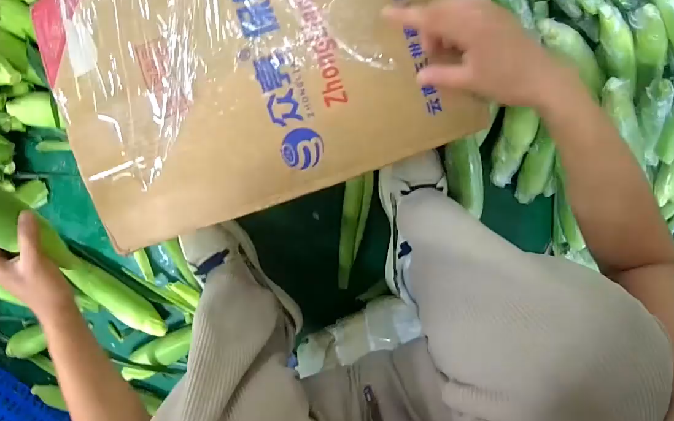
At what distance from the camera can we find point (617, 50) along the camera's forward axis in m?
0.36

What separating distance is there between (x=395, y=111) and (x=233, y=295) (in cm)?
26.5

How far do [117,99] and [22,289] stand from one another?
21.7cm

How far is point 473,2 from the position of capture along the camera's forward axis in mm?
283

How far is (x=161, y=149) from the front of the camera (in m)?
0.33

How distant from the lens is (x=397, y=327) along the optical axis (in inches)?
23.10

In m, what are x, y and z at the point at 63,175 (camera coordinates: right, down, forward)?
(-0.453, -0.046, 0.508)

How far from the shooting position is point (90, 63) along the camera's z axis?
0.933 ft

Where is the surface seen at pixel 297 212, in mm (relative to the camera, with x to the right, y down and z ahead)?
(-61, 3, 595)

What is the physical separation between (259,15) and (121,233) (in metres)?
0.26

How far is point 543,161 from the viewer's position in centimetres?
54.1

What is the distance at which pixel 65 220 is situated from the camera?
526 mm

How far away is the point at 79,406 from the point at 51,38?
15.31 inches

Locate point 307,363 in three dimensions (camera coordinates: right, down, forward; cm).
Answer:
(-4.2, 25.7, 59.3)

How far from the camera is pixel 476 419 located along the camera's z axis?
0.698ft

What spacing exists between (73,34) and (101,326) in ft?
1.80

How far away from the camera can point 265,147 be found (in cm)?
35.1
